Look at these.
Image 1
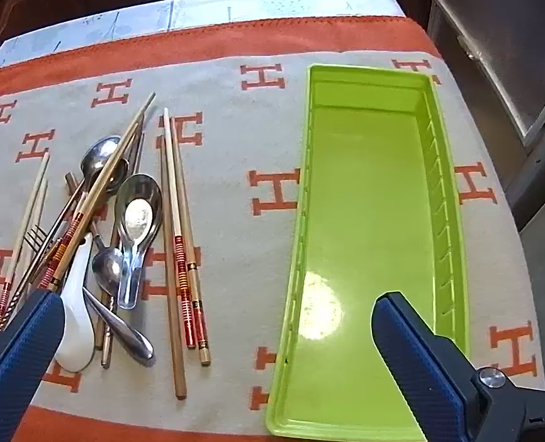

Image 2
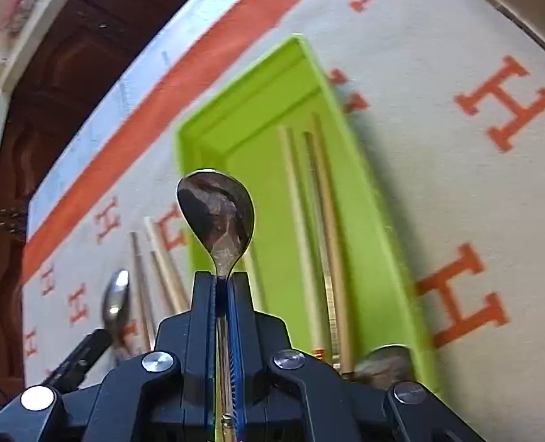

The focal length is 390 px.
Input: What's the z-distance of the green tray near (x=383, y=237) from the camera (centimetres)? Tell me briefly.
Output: Depth: 15.8 cm.
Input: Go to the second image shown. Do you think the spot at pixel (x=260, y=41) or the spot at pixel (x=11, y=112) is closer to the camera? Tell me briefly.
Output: The spot at pixel (x=260, y=41), by the look of it.
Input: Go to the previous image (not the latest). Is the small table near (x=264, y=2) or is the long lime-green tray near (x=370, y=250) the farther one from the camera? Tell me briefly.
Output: Looks like the small table.
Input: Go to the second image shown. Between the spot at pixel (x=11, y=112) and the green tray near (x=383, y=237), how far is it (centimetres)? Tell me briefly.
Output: Looks like 104.3 cm.
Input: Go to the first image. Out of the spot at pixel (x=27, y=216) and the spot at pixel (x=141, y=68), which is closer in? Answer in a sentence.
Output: The spot at pixel (x=27, y=216) is closest.
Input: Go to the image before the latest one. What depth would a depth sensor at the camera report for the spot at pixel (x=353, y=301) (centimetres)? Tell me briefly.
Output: 27.0 cm.
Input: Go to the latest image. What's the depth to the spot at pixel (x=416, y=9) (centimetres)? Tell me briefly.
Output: Approximately 22.0 cm.
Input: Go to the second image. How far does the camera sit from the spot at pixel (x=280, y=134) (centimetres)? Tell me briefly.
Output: 26.2 cm.
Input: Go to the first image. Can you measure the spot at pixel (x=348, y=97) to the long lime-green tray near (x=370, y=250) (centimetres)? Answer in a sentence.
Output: The distance is about 15.4 cm.
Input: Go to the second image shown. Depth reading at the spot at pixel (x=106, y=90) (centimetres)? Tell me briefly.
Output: Close to 97.0 cm.
